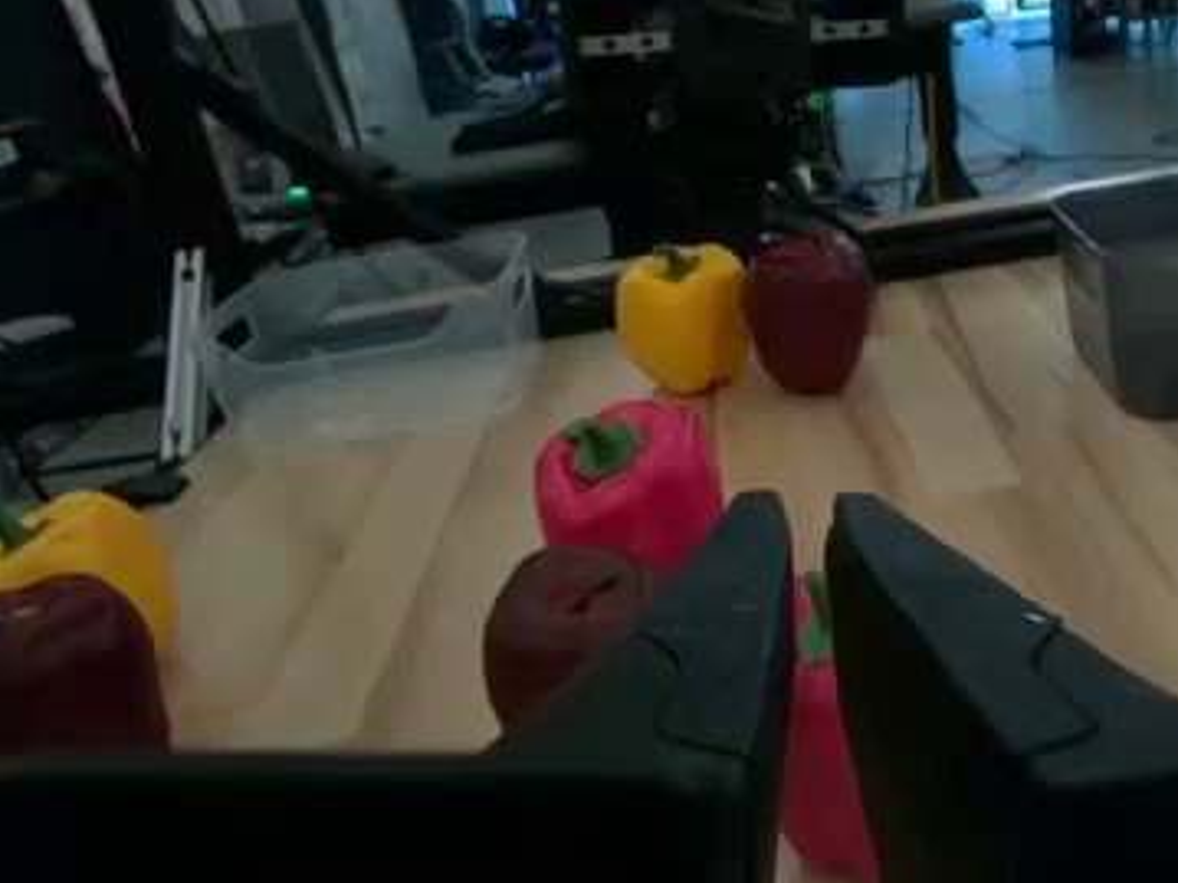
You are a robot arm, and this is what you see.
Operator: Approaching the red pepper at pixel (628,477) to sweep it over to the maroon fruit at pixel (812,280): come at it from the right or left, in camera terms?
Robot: left
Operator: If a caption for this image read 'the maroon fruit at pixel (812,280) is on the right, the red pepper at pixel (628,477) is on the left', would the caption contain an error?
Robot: no
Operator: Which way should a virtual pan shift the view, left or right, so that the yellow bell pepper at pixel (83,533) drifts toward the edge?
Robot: right
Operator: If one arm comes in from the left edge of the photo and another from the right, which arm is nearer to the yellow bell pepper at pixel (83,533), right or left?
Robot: left
